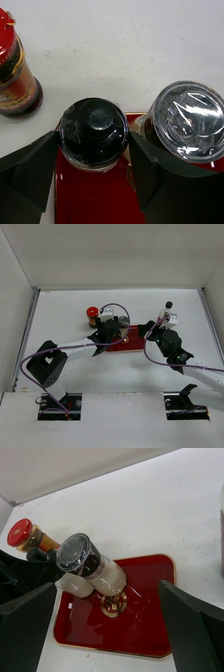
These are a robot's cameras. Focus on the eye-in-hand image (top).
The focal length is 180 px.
Q1. What's the fingertip-to-target distance if the target is the silver-lidded jar @ (190, 120)?
[A] 0.148 m
[B] 0.037 m
[C] 0.018 m
[D] 0.074 m
A1. D

Q2. How far the fingers are from the red tray @ (93, 202)?
[A] 0.123 m
[B] 0.056 m
[C] 0.182 m
[D] 0.083 m
A2. A

